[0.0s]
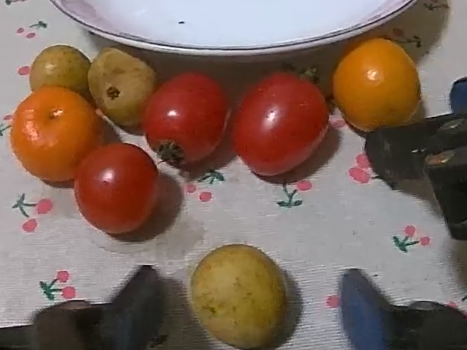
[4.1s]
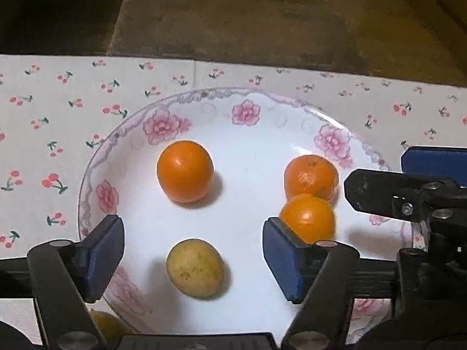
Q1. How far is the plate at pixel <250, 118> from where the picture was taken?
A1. roughly 26.7 centimeters

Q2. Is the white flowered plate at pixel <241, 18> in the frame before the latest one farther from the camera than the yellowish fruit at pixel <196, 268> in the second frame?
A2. yep

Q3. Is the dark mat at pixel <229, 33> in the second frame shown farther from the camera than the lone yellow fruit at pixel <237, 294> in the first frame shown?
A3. yep

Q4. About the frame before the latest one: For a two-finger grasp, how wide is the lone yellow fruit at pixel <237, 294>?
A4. roughly 2.8 centimeters

